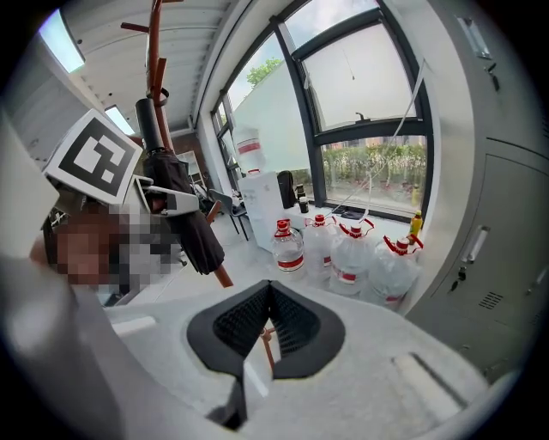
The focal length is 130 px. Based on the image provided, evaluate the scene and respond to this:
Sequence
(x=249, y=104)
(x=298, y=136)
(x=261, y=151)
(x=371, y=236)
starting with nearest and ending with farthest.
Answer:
(x=371, y=236) < (x=261, y=151) < (x=298, y=136) < (x=249, y=104)

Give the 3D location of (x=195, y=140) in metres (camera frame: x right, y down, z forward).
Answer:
(-2.346, -2.359, 3.274)

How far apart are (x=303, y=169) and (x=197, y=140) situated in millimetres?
3746

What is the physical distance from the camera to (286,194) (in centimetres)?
148.0

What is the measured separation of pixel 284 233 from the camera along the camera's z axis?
0.864 m

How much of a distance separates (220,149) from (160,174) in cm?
344.0

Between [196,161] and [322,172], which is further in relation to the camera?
[196,161]

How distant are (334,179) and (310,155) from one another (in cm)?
32.2

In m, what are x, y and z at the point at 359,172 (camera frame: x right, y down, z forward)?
(0.735, -0.382, 0.934)

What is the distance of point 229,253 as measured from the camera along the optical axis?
160.7 centimetres

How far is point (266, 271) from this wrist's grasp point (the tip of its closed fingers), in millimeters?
1176

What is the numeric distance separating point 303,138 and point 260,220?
3.056ft

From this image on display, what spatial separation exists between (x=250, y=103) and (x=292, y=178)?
1.296 meters

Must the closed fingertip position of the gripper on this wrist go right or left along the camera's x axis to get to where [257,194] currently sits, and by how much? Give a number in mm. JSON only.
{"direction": "left", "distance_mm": 119}

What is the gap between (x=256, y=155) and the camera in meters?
1.075

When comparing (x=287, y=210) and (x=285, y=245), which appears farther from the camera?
(x=287, y=210)

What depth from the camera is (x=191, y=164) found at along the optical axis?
3319 mm

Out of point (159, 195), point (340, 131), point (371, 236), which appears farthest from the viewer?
point (340, 131)

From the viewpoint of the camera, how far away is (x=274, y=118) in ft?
4.318

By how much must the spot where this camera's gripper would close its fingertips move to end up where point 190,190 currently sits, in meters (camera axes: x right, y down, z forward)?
(-0.126, -0.098, 0.081)

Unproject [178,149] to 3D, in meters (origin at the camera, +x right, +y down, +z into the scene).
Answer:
(-2.736, -1.993, 3.070)

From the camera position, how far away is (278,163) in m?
1.634

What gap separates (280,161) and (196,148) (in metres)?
3.312

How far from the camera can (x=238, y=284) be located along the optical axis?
1114mm

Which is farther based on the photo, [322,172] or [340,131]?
[322,172]

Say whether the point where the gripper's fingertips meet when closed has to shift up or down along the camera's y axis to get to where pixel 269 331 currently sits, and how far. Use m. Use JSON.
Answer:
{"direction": "down", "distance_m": 0.541}

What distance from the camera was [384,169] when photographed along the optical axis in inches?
30.04
